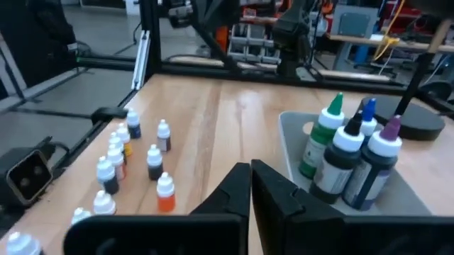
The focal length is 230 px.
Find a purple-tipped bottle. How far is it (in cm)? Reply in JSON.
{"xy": [371, 173], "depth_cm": 24.7}
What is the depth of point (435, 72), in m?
3.018
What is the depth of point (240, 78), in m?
0.617
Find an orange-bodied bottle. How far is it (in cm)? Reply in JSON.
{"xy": [166, 187], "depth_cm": 23.9}
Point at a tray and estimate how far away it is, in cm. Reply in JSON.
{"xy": [398, 202], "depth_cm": 24.6}
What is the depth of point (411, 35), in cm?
221.2
